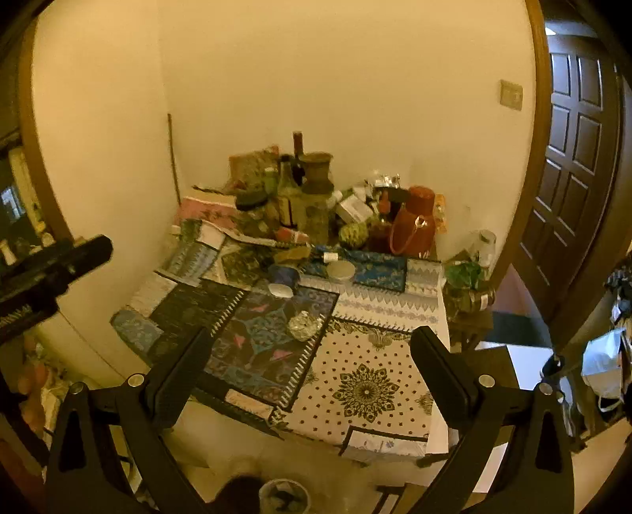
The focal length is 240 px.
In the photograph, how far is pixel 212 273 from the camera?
0.599m

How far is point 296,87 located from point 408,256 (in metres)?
0.649

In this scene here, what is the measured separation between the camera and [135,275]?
90.6 cm

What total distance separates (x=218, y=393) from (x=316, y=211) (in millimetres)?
473

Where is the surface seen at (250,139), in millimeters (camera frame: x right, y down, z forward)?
(-252, -457, 849)

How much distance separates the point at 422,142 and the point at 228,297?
2.374 ft

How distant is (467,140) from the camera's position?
60.2 cm

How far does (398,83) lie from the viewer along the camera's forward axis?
0.576 m

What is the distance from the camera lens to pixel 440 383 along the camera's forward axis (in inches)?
3.03

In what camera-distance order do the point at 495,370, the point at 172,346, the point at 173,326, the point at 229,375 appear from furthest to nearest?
the point at 495,370, the point at 173,326, the point at 172,346, the point at 229,375

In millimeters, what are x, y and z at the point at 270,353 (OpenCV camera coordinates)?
(-82, 174, 413)

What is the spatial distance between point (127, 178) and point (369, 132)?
982 mm

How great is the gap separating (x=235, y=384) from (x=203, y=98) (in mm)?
1026

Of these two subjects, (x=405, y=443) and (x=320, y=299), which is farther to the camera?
(x=320, y=299)

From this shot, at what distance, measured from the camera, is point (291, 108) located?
0.731 metres

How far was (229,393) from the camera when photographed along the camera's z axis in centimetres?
34.6

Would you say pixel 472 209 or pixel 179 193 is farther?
pixel 179 193

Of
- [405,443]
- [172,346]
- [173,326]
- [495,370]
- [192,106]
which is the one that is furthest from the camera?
[192,106]

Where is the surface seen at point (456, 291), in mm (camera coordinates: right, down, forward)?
(468, 112, 707)

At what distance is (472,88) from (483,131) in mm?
143

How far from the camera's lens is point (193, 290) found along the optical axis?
0.551 metres

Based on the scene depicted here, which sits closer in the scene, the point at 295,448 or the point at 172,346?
the point at 172,346

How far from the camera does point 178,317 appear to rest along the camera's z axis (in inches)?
19.00
